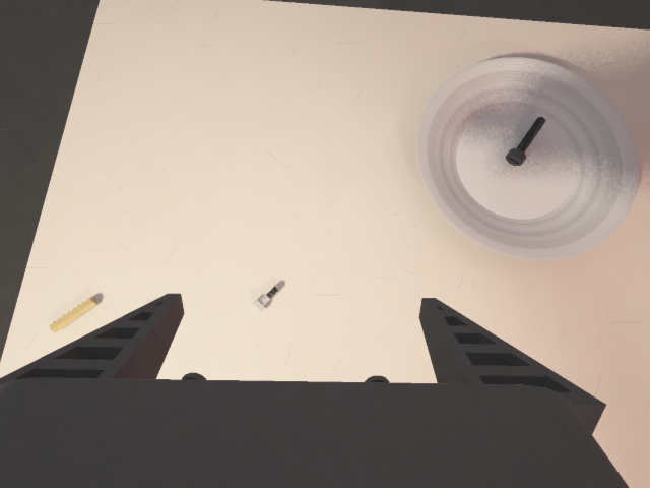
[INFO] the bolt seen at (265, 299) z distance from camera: 31.2 centimetres
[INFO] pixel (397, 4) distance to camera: 151.1 centimetres
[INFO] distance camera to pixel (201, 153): 35.0 centimetres
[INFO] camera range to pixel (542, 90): 35.1 centimetres
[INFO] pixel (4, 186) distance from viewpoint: 133.4 centimetres
